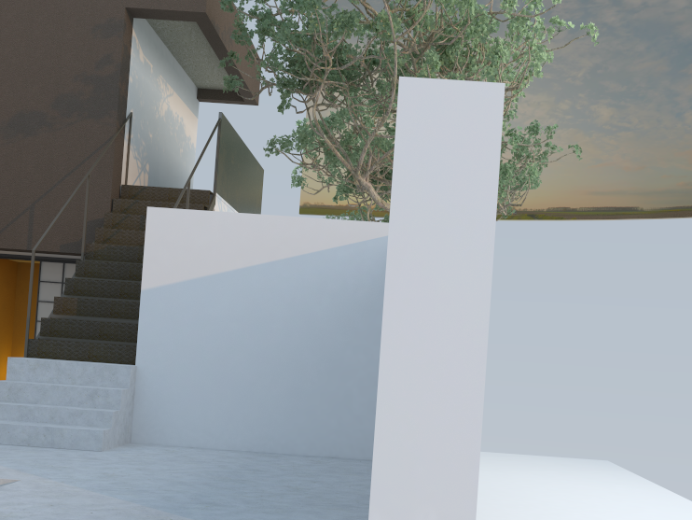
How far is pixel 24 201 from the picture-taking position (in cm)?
1037

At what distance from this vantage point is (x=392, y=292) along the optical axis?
12.3 ft

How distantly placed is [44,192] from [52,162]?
14.9 inches

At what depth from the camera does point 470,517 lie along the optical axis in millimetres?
3602

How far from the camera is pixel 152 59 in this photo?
11.7 m

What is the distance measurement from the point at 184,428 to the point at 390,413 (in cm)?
452

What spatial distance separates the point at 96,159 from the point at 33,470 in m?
5.37

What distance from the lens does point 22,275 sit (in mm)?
13853

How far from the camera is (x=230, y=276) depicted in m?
7.91

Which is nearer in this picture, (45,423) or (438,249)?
(438,249)

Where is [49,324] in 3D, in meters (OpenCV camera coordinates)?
(-2.96, 0.65, 8.40)

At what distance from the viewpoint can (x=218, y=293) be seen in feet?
25.9

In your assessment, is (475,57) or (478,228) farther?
(475,57)

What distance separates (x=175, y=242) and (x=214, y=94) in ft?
21.5

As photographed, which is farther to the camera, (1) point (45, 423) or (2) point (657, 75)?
(2) point (657, 75)

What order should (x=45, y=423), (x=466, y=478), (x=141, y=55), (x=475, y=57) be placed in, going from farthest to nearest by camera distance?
(x=141, y=55) → (x=475, y=57) → (x=45, y=423) → (x=466, y=478)

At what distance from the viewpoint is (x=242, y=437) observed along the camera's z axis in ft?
25.3

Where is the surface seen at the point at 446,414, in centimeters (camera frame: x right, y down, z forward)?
(45, 70, 367)

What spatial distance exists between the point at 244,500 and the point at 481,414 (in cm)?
208

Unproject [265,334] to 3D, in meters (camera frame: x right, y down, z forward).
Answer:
(-0.76, 0.71, 7.82)

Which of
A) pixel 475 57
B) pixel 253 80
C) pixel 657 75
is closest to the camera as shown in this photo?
pixel 475 57

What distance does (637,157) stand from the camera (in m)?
19.8

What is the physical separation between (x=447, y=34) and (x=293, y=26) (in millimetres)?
1873
